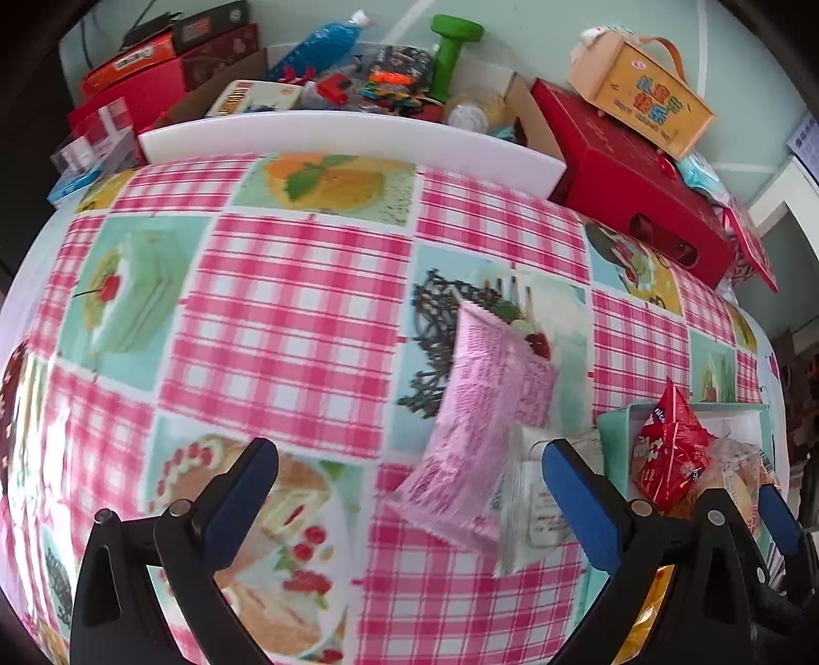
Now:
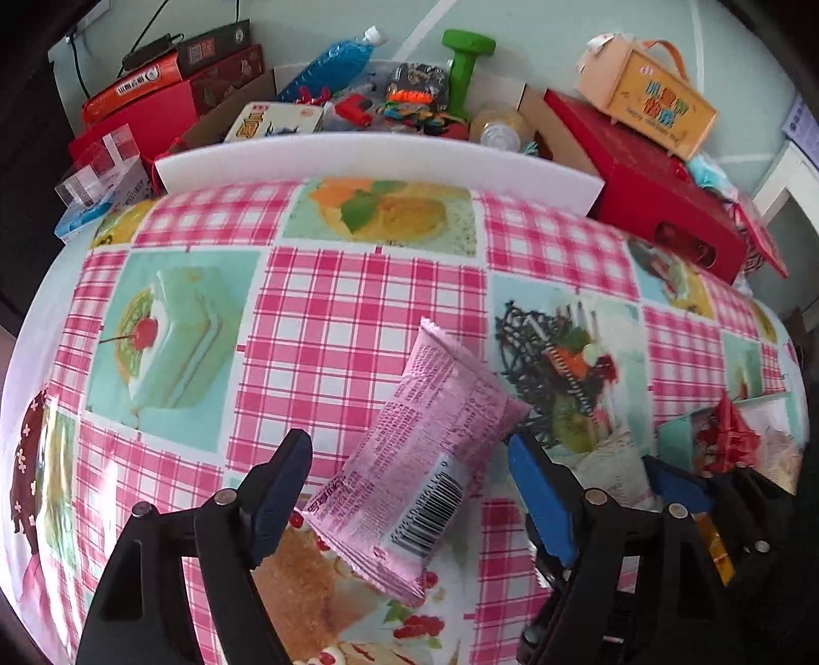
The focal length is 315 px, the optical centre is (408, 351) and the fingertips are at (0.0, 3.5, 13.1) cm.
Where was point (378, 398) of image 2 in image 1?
[288, 352]
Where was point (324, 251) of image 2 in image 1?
[264, 218]
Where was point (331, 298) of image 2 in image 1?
[263, 260]
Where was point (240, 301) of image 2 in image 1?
[187, 261]
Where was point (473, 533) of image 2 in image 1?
[366, 495]
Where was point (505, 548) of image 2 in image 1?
[399, 517]
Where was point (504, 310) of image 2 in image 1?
[426, 277]
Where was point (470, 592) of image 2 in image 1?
[359, 556]
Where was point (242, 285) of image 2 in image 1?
[191, 247]
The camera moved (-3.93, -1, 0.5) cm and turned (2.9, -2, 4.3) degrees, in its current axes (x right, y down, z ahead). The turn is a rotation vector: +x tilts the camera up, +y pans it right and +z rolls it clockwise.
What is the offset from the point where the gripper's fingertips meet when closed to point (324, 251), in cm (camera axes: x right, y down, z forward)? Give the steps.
Same point in image 1: (264, 218)
Lens distortion: too large to triangulate
Depth ≈ 16.4 cm
Right of the camera ≈ -4.7 cm
Down from the camera ≈ -5.5 cm
Offset = (right, down, depth) - fingertips = (-4.7, -5.5, 16.4) - (0.0, 3.5, 13.1) = (-4.7, -9.0, 3.3) cm
Between the fingers? no
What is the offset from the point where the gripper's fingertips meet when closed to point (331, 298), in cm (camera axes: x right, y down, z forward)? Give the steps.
Same point in image 1: (263, 260)
Lens distortion: too large to triangulate
Depth ≈ 15.7 cm
Right of the camera ≈ -4.0 cm
Down from the camera ≈ -2.7 cm
Offset = (right, down, depth) - fingertips = (-4.0, -2.7, 15.7) - (0.0, 3.5, 13.1) = (-4.0, -6.2, 2.6) cm
Between the fingers? no
